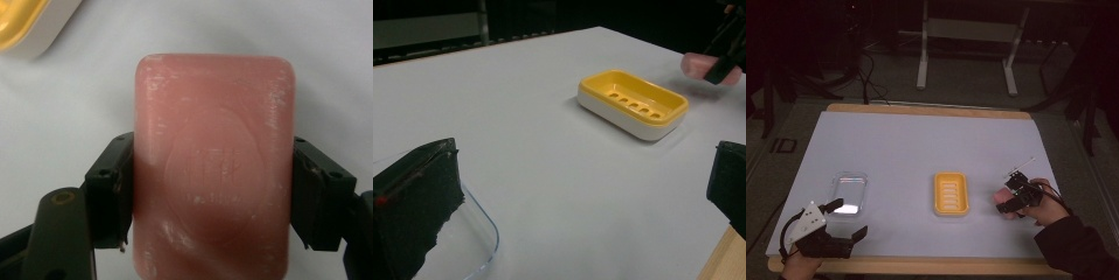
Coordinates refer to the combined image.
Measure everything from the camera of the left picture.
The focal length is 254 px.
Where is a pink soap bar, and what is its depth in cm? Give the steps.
Pixel: (213, 169)
Edge pixels: (134, 166), (292, 168)
Size in the image = sqrt((292 - 134)^2 + (168 - 166)^2) = 158 px
Physical size ≈ 4.5 cm
Depth = focal length * physical size / size in the image = 254 * 4.5 / 158 = 7.2 cm
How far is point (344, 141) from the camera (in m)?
0.134
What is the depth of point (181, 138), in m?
0.068
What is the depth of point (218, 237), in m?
0.070
